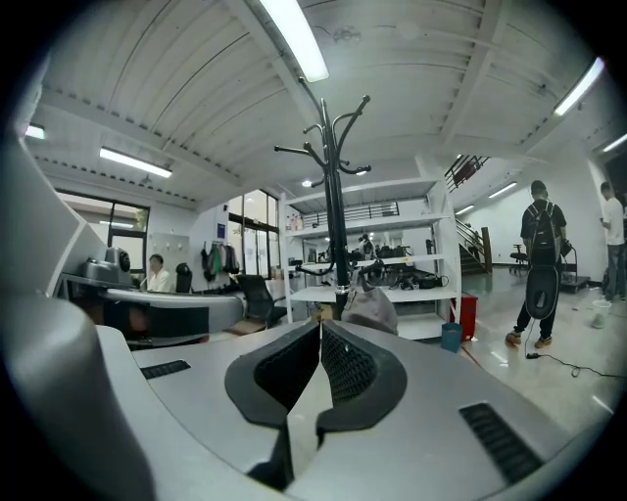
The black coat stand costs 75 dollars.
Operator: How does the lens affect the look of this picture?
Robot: The wide fisheye lens bends straight lines and leaves the corners black.
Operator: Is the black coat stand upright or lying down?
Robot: upright
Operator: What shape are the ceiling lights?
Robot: long, narrow rectangles
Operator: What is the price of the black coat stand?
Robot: 75 dollars
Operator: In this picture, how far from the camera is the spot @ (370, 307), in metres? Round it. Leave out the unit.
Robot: 0.3
